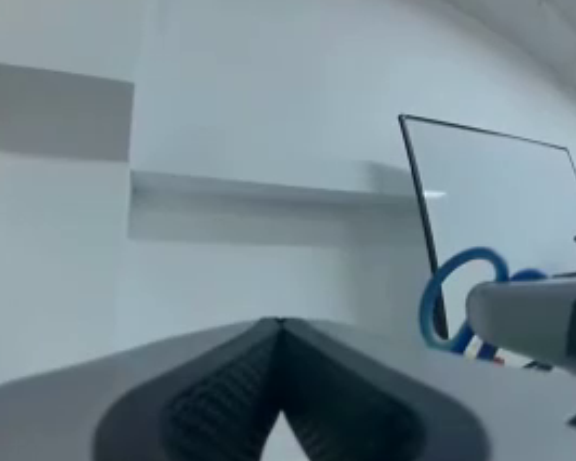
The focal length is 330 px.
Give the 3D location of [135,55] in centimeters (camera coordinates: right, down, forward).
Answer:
(-36.5, -40.0, 64.9)

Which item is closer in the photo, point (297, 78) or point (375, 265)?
point (297, 78)

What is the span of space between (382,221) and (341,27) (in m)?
0.901

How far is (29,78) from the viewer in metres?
0.548

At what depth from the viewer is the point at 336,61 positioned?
1204 mm

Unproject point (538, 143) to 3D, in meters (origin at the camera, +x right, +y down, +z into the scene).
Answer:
(1.222, -0.370, 1.321)

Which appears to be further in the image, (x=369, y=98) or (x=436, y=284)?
(x=369, y=98)

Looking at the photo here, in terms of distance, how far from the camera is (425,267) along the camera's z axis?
1314 mm

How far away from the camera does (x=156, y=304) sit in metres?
0.877

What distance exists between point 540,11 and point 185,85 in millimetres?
3051

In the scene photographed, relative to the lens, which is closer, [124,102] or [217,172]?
[124,102]

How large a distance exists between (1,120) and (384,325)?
1300mm

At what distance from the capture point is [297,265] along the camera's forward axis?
42.43 inches

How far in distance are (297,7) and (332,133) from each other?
2.141 feet

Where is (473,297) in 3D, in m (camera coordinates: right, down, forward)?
(0.082, 0.033, 0.138)

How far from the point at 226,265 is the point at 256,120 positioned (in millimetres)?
455

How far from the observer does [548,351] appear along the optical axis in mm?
101

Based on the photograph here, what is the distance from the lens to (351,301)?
1.133m

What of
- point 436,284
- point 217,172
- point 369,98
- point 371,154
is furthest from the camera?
point 369,98

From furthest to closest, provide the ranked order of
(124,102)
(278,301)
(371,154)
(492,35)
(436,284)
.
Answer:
(492,35) > (371,154) > (278,301) > (124,102) > (436,284)

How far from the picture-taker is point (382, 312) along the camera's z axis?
3.852ft

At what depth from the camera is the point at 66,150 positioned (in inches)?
26.53

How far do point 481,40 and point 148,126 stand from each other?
2.540m
